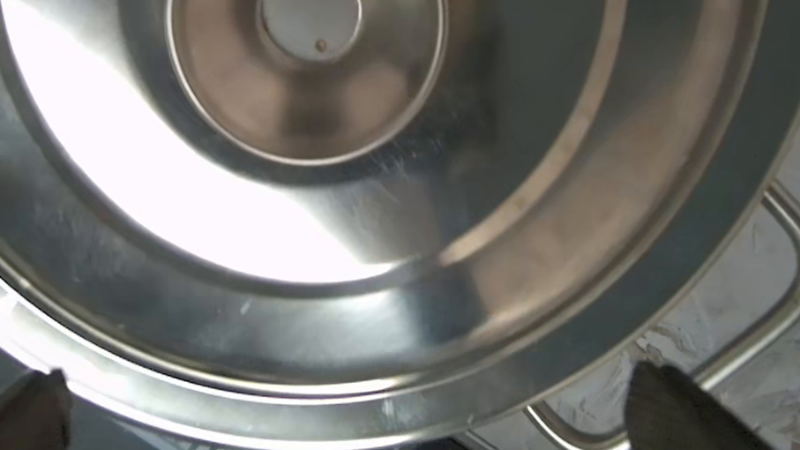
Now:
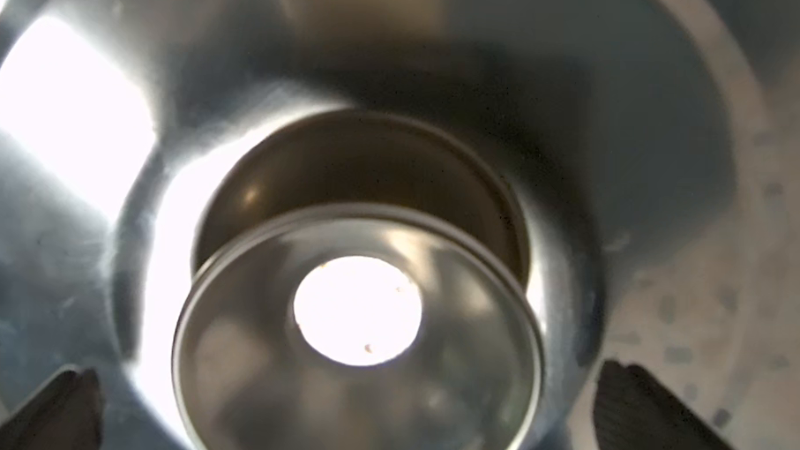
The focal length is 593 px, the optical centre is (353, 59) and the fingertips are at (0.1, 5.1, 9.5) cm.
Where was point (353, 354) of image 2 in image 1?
[307, 49]
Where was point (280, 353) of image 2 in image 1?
[251, 40]
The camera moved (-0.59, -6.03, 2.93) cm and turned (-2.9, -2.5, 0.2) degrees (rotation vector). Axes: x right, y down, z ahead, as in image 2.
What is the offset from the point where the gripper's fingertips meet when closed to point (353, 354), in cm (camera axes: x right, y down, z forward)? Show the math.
In image 1: (307, 49)
Lens distortion: small
With the camera's turn undone = (307, 49) rotated by (2.9, 2.5, -0.2) degrees = (333, 19)
Parallax in y = 19 - 354 = -335 px
Pixels from centre = 19 - 59 = -40 px
Depth = (focal length · move down - pixels from centre · move ahead) / parallax = (593 · (-6.03) - (-40) · 2.93) / (-335) = (-3575.79 - (-117.2)) / (-335) = -3458.59 / (-335) = 10.3 cm
Right of the camera ≈ 0.0 cm
Down from the camera ≈ 4.8 cm
Offset = (right, down, depth) - fingertips = (0.0, 4.8, 10.3) - (0.1, 5.1, 9.5) = (-0.1, -0.3, 0.8) cm
If I closed now, would that point be between the fingertips? maybe
